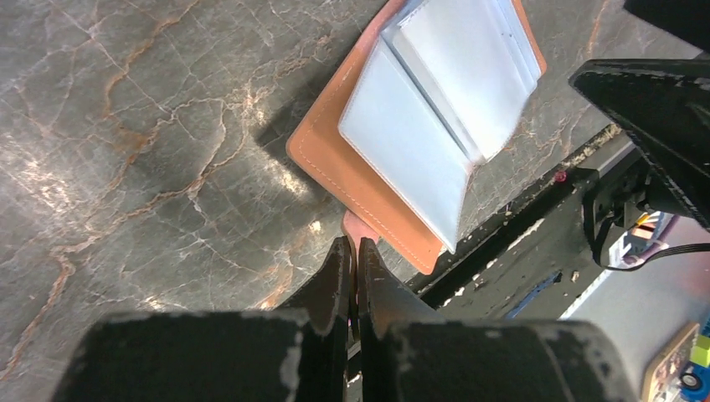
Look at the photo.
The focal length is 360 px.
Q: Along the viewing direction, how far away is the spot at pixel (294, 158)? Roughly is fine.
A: That's 15cm.
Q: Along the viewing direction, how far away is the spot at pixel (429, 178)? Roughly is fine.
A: That's 17cm.
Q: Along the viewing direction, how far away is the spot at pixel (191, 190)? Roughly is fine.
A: That's 14cm.
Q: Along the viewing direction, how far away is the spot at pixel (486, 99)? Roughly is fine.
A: That's 19cm.
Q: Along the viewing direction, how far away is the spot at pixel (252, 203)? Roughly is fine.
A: That's 16cm.
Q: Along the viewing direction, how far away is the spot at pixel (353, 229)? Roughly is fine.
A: That's 17cm.
